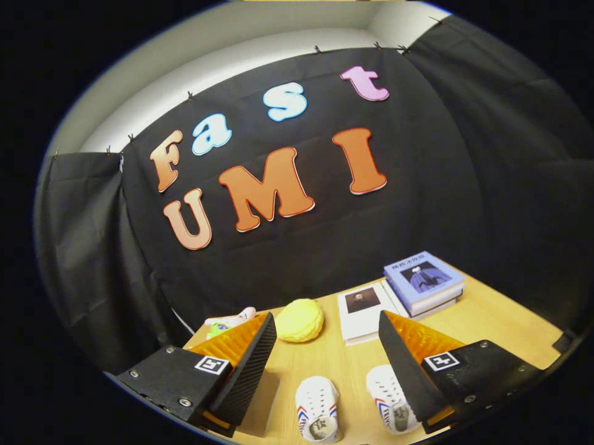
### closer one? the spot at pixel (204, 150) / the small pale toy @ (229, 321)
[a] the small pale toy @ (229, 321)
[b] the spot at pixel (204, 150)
a

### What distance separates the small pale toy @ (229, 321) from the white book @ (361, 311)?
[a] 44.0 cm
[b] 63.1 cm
a

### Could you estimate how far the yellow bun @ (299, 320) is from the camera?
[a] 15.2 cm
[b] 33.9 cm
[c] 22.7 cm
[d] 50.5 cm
d

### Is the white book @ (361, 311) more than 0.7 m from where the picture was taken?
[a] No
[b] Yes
a

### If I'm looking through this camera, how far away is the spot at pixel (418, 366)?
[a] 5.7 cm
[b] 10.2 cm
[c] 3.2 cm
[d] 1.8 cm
a

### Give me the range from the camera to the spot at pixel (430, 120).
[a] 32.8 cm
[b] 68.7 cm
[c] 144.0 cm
b

